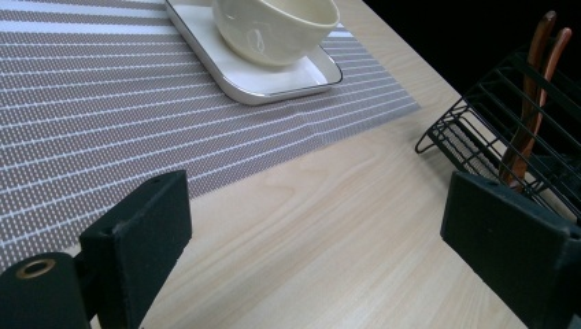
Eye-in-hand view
1. Find the depth of the bowl at (x=274, y=26). Measure in cm.
24
2. What distance separates point (x=21, y=63) from the camera? Measure in cm.
18
3. Say the depth of point (x=378, y=39). Measure in cm.
51
4. distance from camera to point (x=358, y=166)? Measure in cm.
27
5. What's the spatial distance between point (x=348, y=209) and point (x=466, y=154)? Measure in cm.
25
6. Checking: how far is point (x=348, y=209) from my camera right now? Measure in cm.
23
